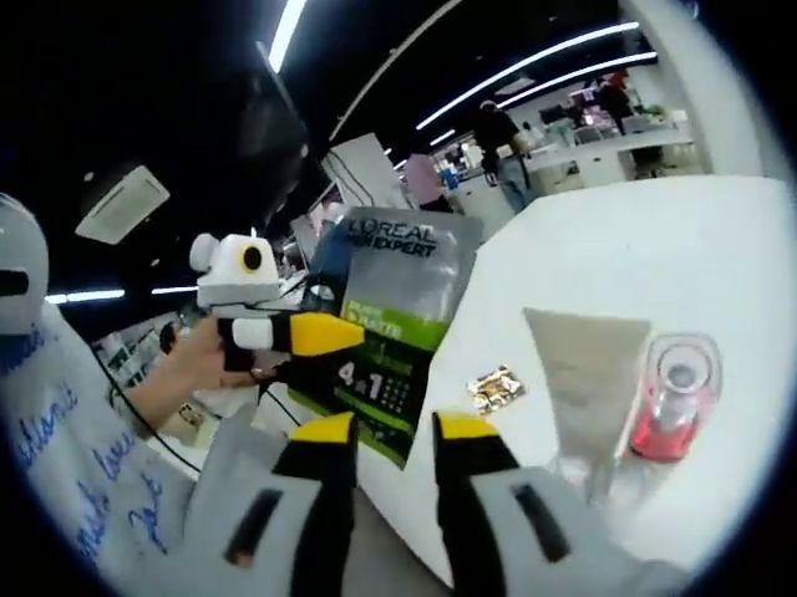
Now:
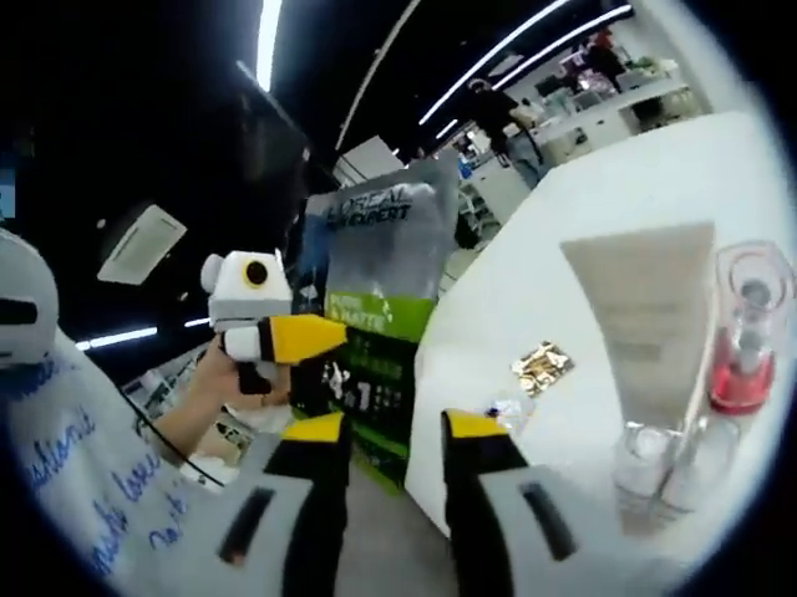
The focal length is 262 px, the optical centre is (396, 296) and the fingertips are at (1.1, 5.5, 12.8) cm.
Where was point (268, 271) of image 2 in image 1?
[262, 256]
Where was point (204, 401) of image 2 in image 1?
[182, 379]
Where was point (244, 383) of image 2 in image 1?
[229, 363]
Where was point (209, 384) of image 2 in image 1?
[191, 363]
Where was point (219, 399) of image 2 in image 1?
[197, 379]
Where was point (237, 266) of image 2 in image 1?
[234, 250]
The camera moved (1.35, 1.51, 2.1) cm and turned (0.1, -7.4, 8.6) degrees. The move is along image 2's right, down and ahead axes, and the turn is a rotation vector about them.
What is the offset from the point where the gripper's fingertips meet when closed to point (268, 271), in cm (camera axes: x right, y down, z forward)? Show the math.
Match in image 1: (262, 256)
Lens distortion: too large to triangulate
Estimated depth ≈ 21.9 cm
Right of the camera ≈ -11.7 cm
Down from the camera ≈ -2.3 cm
From the fingertips = (right, down, depth) - fingertips = (-11.7, -2.3, 21.9) - (1.1, 5.5, 12.8) = (-12.8, -7.8, 9.1) cm
Is that point where the fingertips would close? no
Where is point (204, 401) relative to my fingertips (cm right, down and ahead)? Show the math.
Match in image 1: (182, 379)
Lens distortion: too large to triangulate
Estimated depth ≈ 21.0 cm
Right of the camera ≈ -20.7 cm
Down from the camera ≈ 11.3 cm
From the fingertips = (right, down, depth) - fingertips = (-20.7, 11.3, 21.0) - (1.1, 5.5, 12.8) = (-21.8, 5.8, 8.2) cm
Is that point where the fingertips would close? no
